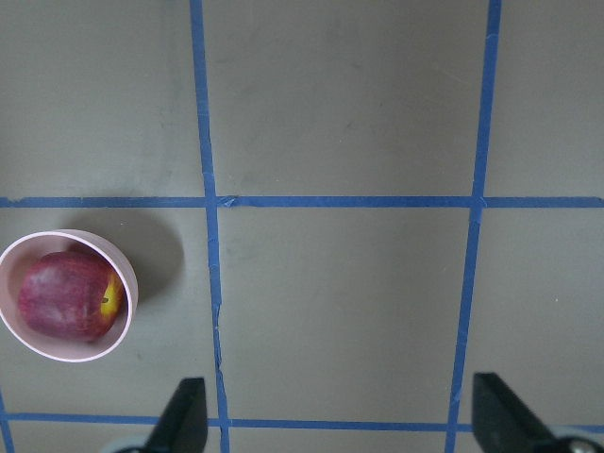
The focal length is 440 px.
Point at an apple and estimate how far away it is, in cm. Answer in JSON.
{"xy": [72, 296], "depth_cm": 35.5}
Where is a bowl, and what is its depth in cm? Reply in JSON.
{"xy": [28, 249], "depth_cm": 38.1}
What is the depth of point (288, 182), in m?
0.39
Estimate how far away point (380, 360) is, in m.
0.43
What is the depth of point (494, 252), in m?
0.40
